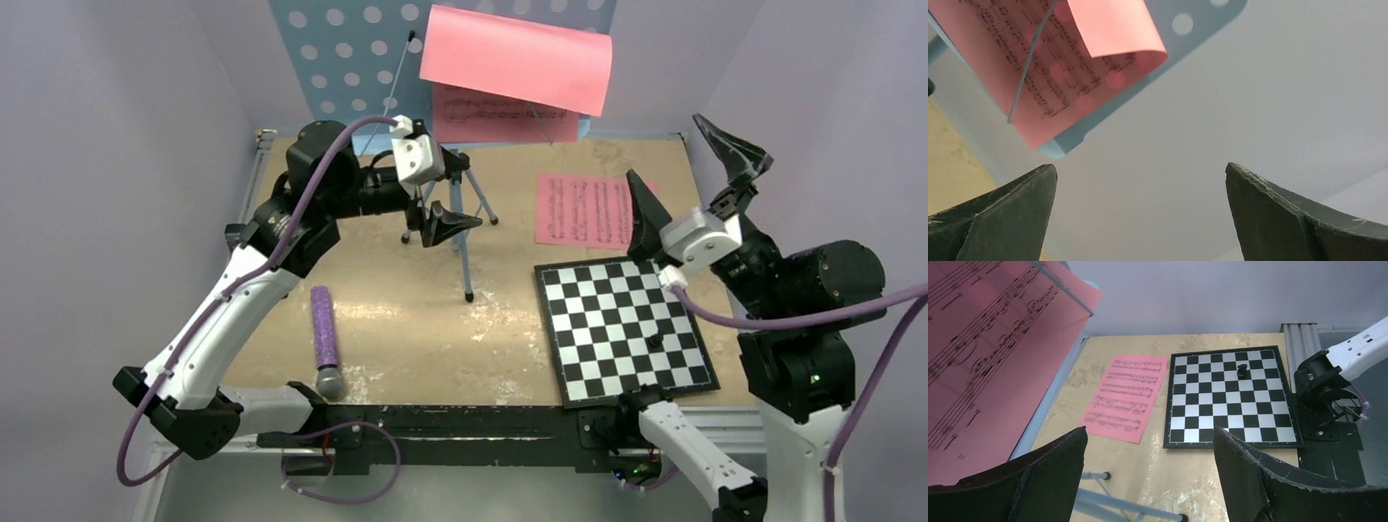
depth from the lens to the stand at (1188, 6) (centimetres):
27.9
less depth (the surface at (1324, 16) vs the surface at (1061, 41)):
surface at (1061, 41)
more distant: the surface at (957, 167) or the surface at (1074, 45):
surface at (957, 167)
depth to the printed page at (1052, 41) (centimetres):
29.4
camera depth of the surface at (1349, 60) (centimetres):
67.7
